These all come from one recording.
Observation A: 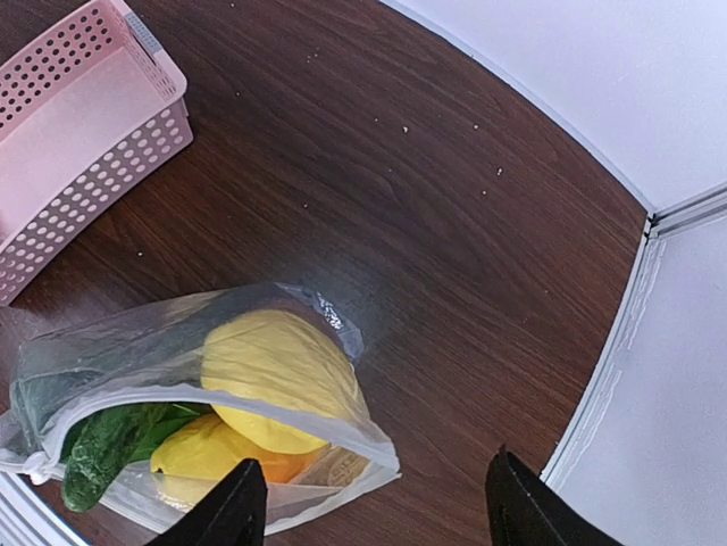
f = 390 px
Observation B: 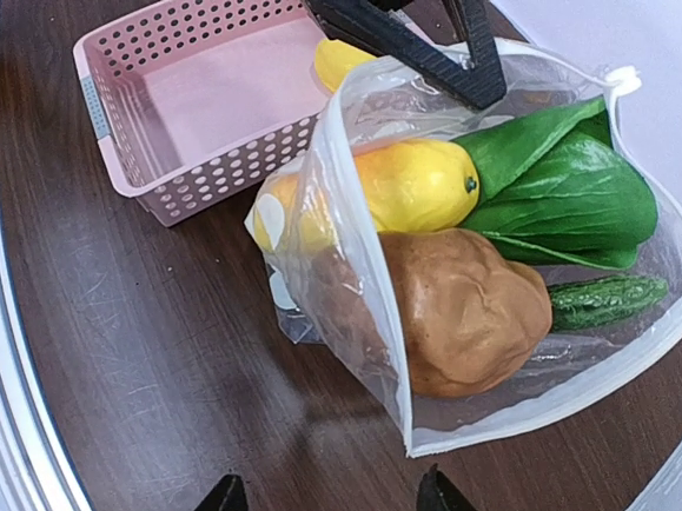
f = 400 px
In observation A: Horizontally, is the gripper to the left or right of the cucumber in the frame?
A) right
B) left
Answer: A
